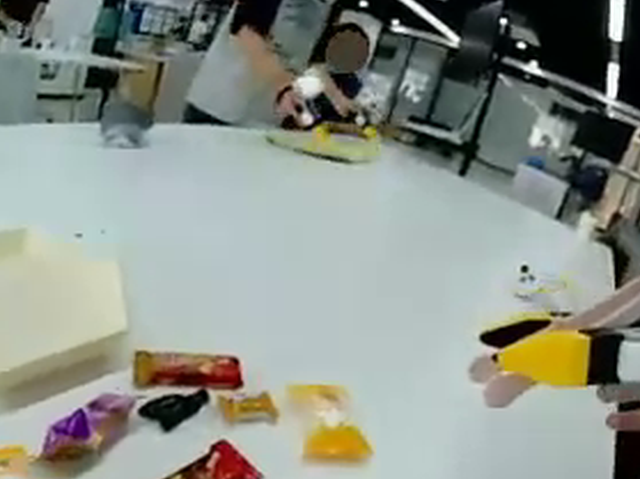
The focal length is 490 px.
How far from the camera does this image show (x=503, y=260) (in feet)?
3.061

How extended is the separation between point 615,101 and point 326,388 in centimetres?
671.3

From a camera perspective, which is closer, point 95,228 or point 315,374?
point 315,374

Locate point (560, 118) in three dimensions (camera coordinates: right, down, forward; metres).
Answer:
(3.087, -1.612, 5.600)

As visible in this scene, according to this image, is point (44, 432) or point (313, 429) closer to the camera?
point (44, 432)

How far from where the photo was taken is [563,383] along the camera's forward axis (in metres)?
0.217

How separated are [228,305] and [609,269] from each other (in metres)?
1.216

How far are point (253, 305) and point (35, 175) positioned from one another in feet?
1.415

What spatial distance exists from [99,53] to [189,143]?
10.417 ft

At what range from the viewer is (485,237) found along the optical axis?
1.073 meters

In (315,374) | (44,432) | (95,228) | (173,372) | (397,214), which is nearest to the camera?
(44,432)

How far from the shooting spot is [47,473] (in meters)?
0.226

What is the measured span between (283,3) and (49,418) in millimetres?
1396

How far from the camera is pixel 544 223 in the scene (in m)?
1.561

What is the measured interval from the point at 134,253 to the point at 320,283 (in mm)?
221

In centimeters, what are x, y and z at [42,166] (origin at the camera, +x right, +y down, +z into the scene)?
(-44.6, -12.6, 68.9)

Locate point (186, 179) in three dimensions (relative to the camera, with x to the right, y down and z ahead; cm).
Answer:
(-22.9, -10.5, 81.7)

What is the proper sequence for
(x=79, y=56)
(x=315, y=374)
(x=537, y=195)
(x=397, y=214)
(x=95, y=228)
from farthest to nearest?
(x=537, y=195)
(x=79, y=56)
(x=397, y=214)
(x=95, y=228)
(x=315, y=374)

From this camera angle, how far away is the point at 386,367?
0.447m

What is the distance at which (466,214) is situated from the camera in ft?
4.055

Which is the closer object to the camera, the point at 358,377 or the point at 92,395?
the point at 92,395

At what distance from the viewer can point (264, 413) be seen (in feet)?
1.098

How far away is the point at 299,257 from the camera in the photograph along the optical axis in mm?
637
